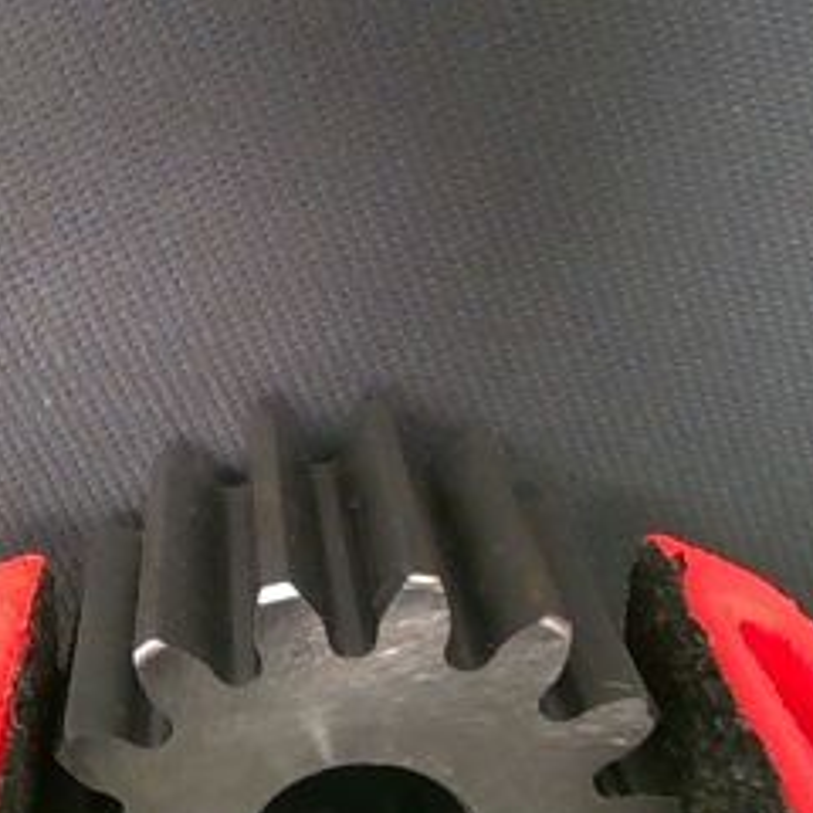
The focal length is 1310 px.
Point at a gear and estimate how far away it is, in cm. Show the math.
Pixel: (353, 702)
Edges: (62, 741), (641, 741)
Span in pixels = 641 - 62 = 579 px
Real span ~ 3.5 cm
Distance from the camera = focal length * real span / span in pixels = 1310 * 3.5 / 579 = 7.9 cm
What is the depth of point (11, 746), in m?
0.075
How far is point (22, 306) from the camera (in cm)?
10.0
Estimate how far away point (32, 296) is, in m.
0.100
